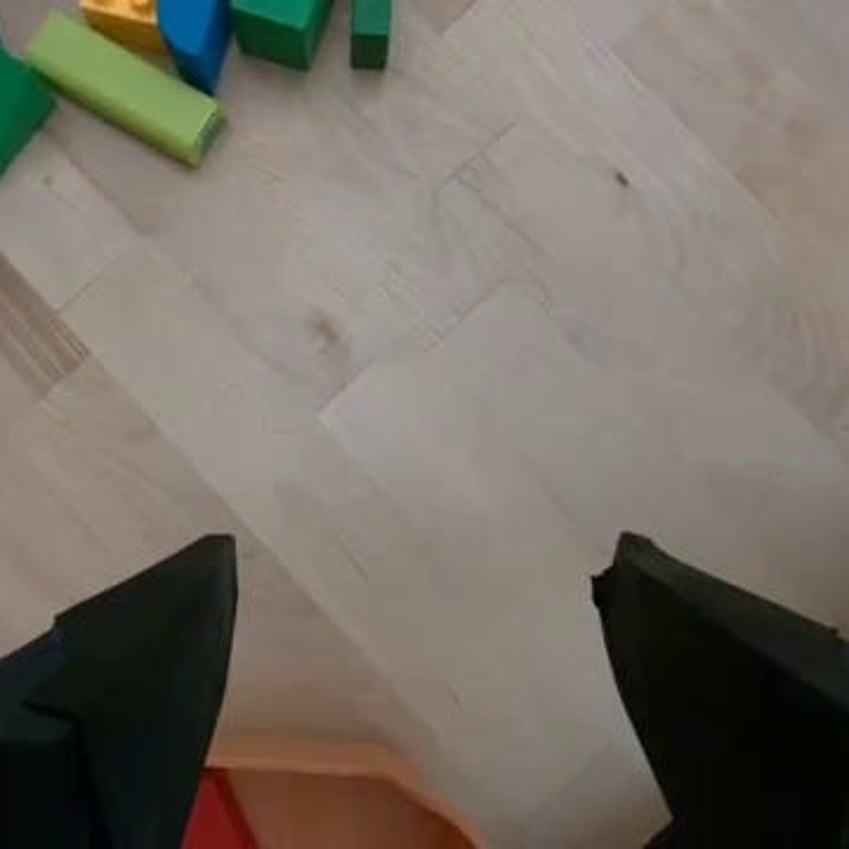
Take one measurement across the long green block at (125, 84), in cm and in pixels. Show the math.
Physical size ≈ 2.6 cm
Opposite edges: (106, 119), (140, 59)
Size in pixels = √((140 − 106)² + (119 − 59)²) = 69 px
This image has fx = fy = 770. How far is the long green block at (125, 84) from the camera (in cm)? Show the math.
Distance from the camera = focal length × physical size ÷ size in pixels = 770 × 2.6 ÷ 69 = 29.0 cm
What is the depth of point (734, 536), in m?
0.29
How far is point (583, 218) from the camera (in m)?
0.30
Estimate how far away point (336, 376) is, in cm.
29.6
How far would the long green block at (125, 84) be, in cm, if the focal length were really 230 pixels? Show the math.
Distance from the camera = focal length × physical size ÷ size in pixels = 230 × 2.6 ÷ 69 = 8.7 cm
